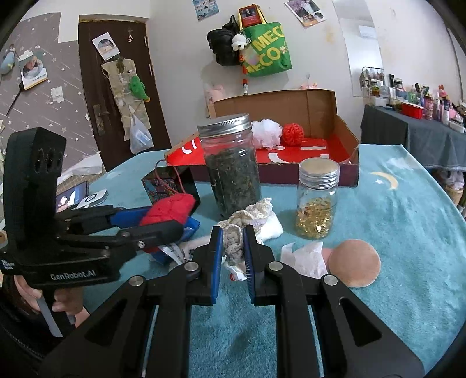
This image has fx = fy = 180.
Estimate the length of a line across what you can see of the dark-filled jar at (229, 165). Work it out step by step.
True size ≈ 5.2 cm
Endpoints: (208, 171), (256, 159)
Apparent size = √((256 − 208)² + (171 − 159)²) = 49 px
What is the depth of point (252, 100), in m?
0.473
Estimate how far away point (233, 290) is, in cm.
14.2
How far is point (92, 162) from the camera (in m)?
1.009
